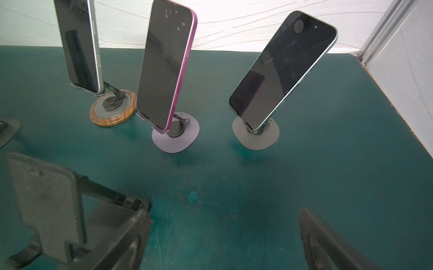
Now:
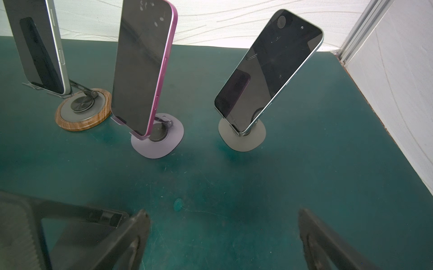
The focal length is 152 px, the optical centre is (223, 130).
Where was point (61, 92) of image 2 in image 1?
[96, 91]
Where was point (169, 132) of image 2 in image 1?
[186, 129]
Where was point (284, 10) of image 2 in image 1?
[298, 12]
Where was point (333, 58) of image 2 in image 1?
[354, 60]
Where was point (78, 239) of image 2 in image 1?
[105, 219]
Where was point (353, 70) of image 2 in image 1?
[375, 72]
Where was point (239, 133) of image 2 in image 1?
[252, 131]
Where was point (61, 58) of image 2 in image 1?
[98, 61]
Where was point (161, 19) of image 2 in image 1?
[183, 24]
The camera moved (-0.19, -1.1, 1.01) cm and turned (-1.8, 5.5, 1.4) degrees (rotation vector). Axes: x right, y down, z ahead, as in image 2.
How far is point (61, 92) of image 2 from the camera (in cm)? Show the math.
In image 1: (96, 91)
Lens distortion: small
Without the rotation = (96, 91) rotated by (1.8, -5.5, -1.4) degrees = (67, 86)
Shift in x = 67 - 61 = 6 px, too small to triangulate
Estimated depth ≈ 21.3 cm
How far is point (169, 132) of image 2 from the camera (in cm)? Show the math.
In image 1: (186, 129)
Lens distortion: small
Without the rotation = (186, 129) rotated by (1.8, -5.5, -1.4) degrees = (170, 125)
Shift in y = 125 - 132 = -7 px, too small to triangulate
Estimated depth ≈ 26.6 cm
